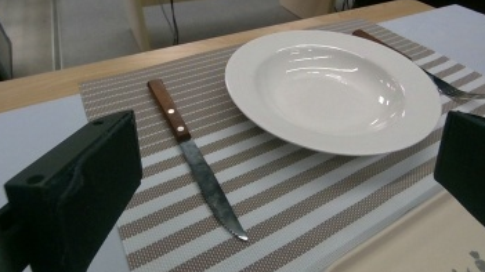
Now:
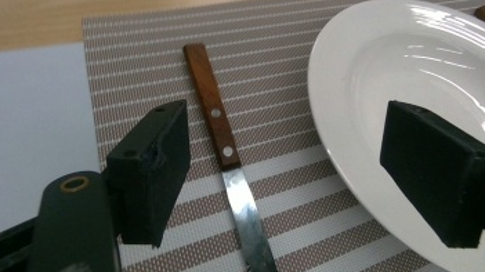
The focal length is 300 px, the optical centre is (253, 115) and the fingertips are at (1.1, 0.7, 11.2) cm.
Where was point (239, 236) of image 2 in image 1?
[194, 175]
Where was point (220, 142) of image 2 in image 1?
[176, 126]
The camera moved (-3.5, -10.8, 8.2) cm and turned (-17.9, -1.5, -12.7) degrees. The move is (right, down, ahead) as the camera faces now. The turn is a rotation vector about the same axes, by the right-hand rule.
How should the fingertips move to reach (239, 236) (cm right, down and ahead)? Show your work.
Same point in image 1: (194, 175)
Lens distortion: small
With the camera's turn undone = (194, 175) rotated by (17.9, 1.5, 12.7) degrees = (201, 68)
Shift in y = 68 - 236 = -168 px
Pixels from centre = 68 - 115 = -47 px
Depth = (focal length * move down - pixels from centre * move ahead) / shift = (300 * (-10.8) - (-47) * 8.2) / (-168) = (-3240 - (-385.4)) / (-168) = -2854.6 / (-168) = 17.0 cm
Right of the camera = (x - centre x) * depth / focal length = (239 - 253) * 17.0 / 300 = -0.8 cm
Down from the camera = (y - centre y) * depth / focal length = (236 - 115) * 17.0 / 300 = 6.9 cm
From the fingertips = (right, down, depth) - fingertips = (-0.8, 6.9, 17.0) - (1.1, 0.7, 11.2) = (-1.9, 6.2, 5.8) cm
Between the fingers? no
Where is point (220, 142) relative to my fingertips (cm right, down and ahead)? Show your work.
Same point in image 1: (176, 126)
Lens distortion: small
With the camera's turn undone = (176, 126) rotated by (17.9, 1.5, 12.7) degrees = (191, 14)
Shift in y = 14 - 142 = -128 px
Pixels from centre = 14 - 115 = -101 px
Depth = (focal length * move down - pixels from centre * move ahead) / shift = (300 * (-10.8) - (-101) * 8.2) / (-128) = (-3240 - (-828.2)) / (-128) = -2411.8 / (-128) = 18.8 cm
Right of the camera = (x - centre x) * depth / focal length = (220 - 253) * 18.8 / 300 = -2.1 cm
Down from the camera = (y - centre y) * depth / focal length = (142 - 115) * 18.8 / 300 = 1.7 cm
From the fingertips = (right, down, depth) - fingertips = (-2.1, 1.7, 18.8) - (1.1, 0.7, 11.2) = (-3.2, 1.0, 7.6) cm
Between the fingers? no
